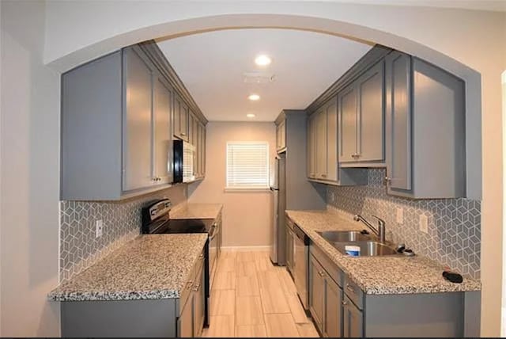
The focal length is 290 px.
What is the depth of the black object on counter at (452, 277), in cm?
166.3
